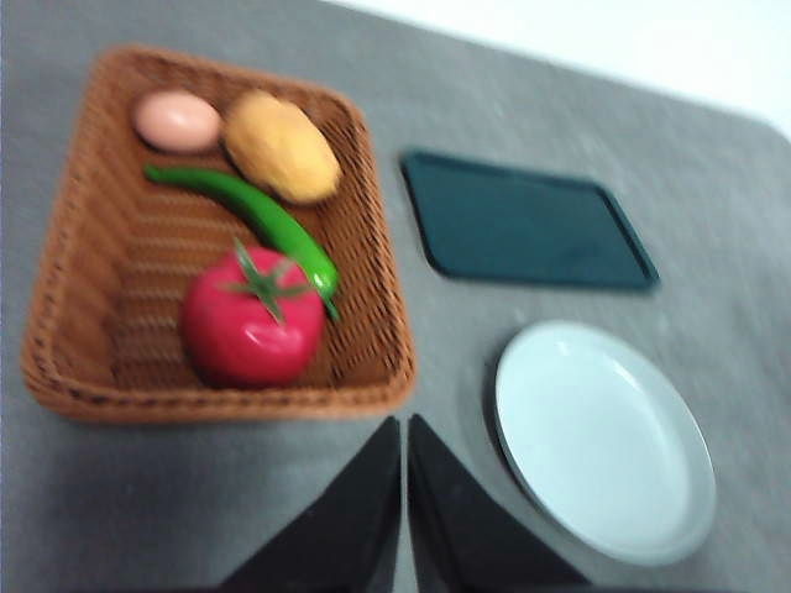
- Could you estimate how far the tomato is from the camera?
[A] 0.287 m [B] 0.154 m [C] 1.004 m [D] 0.537 m
- [A] 0.287 m
- Alignment to the orange fruit, two components please: lateral and vertical.
[A] left: 0.088 m / down: 0.032 m [B] right: 0.088 m / down: 0.032 m [C] right: 0.088 m / up: 0.032 m [D] left: 0.088 m / up: 0.032 m
- [D] left: 0.088 m / up: 0.032 m
- Tell me whether the tomato sits left of the fingers.
[A] No [B] Yes
- [B] Yes
- how far should the hand go to the side and up or down to be in front of the plate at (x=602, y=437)
[A] left: 0.151 m / down: 0.182 m [B] right: 0.151 m / down: 0.182 m [C] right: 0.151 m / up: 0.182 m [D] left: 0.151 m / up: 0.182 m
- [B] right: 0.151 m / down: 0.182 m
- Tell me which way, left or right, the TCP should go for the green pepper.
[A] left [B] right
- [A] left
- Along the approach vector, what's the offset from the TCP to the basket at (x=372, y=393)?
[A] 0.089 m [B] 0.026 m [C] 0.048 m [D] 0.164 m
- [D] 0.164 m
- Is the robot's tool lined up with the basket, allowing 0.036 m of error?
[A] Yes [B] No
- [B] No
- How far ahead of the fingertips is the green pepper, measured along the gripper's pointing direction?
[A] 0.029 m [B] 0.133 m [C] 0.062 m [D] 0.284 m
- [D] 0.284 m
